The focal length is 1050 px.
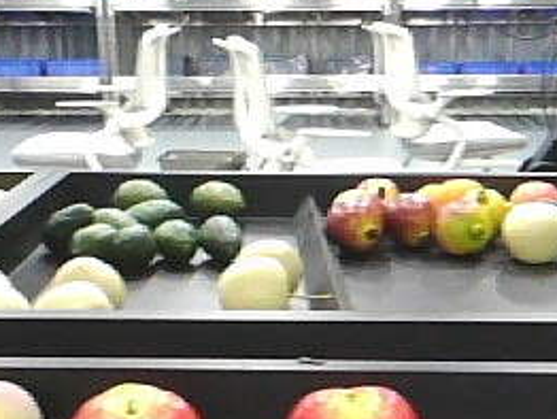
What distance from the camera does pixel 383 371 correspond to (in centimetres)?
82.6

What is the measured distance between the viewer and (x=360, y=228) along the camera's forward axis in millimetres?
1400

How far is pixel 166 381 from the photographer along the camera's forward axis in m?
0.83

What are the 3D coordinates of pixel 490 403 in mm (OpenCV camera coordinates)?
(169, 156, 833)

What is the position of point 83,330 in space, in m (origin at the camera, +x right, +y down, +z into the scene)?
(-0.176, 0.110, 0.947)

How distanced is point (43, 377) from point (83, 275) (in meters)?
0.26

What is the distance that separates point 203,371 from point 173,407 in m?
0.10

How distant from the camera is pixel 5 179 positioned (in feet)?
5.49

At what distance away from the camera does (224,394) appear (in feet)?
2.74

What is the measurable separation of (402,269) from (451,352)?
42.8 centimetres

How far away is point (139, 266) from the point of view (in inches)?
53.02

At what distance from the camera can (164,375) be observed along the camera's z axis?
0.83m

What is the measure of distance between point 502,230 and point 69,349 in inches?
29.23

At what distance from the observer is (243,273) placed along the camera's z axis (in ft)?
3.59

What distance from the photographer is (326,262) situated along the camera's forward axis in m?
1.22

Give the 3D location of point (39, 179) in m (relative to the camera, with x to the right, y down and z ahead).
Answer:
(-0.361, -0.043, 1.599)
